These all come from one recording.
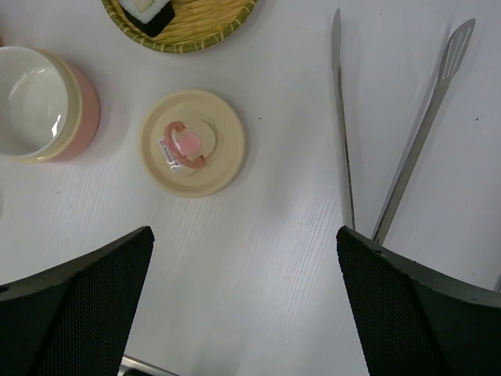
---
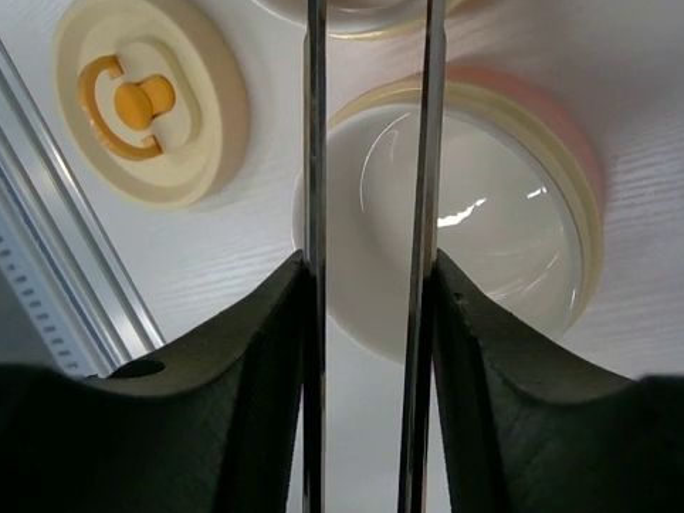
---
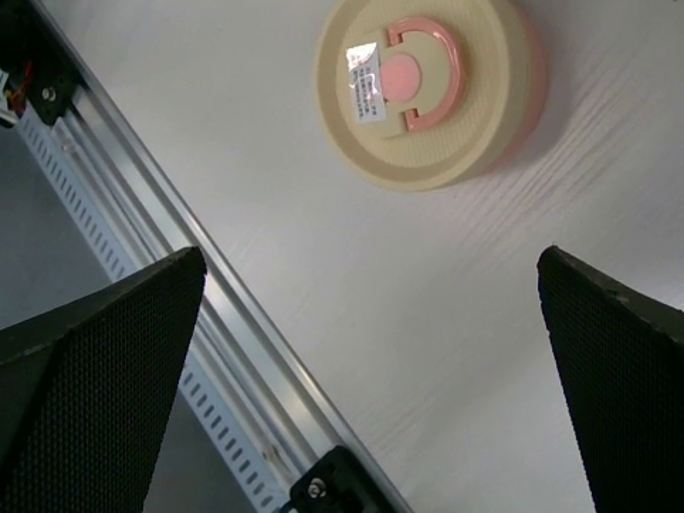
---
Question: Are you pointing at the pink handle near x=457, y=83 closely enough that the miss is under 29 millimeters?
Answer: No.

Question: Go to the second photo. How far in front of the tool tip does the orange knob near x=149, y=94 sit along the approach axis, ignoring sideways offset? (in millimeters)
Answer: ~130 millimeters.

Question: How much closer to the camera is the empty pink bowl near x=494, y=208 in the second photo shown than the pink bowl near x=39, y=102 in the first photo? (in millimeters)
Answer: 113 millimeters.

